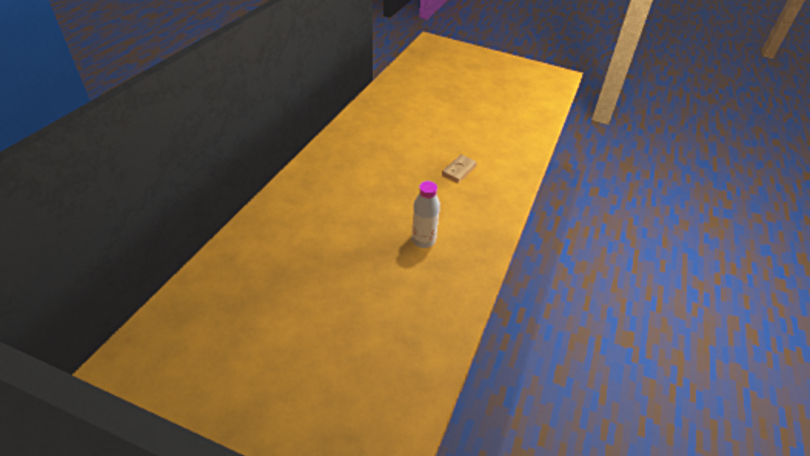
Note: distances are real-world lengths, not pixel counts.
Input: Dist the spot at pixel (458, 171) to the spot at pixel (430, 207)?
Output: 23.0 centimeters
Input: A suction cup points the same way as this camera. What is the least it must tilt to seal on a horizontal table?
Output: 44 deg
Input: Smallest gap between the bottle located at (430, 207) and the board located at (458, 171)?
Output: 15.4 centimeters
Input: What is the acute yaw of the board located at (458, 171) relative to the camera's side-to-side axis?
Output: 53 deg
